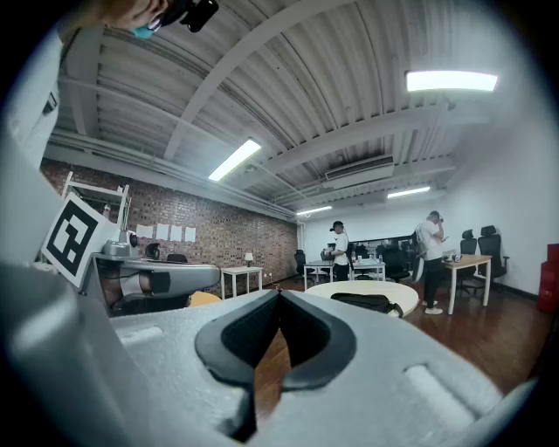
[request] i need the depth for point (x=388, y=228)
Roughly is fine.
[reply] 389 cm
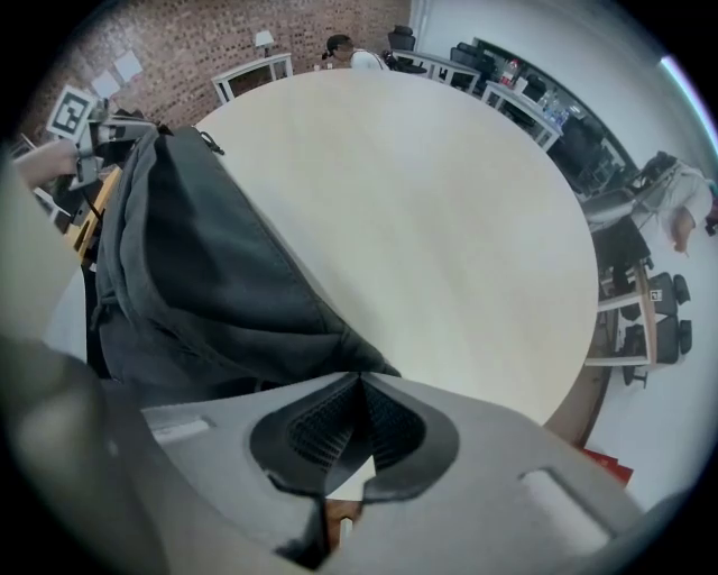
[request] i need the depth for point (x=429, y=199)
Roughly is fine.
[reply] 18 cm
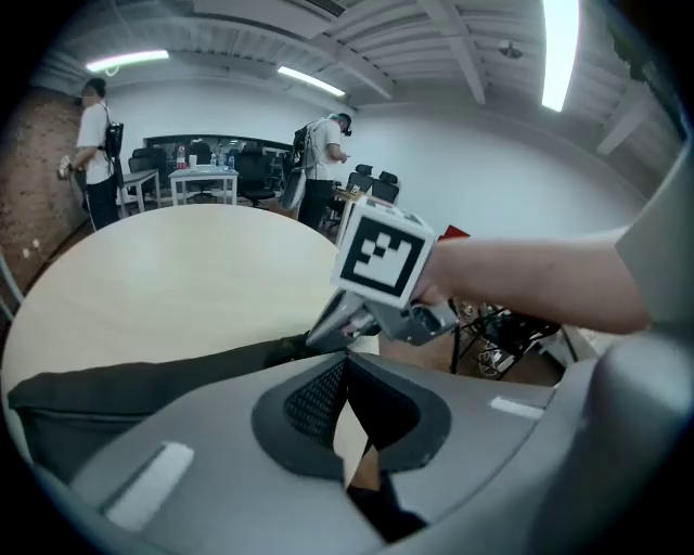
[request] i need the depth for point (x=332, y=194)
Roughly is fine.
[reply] 168 cm
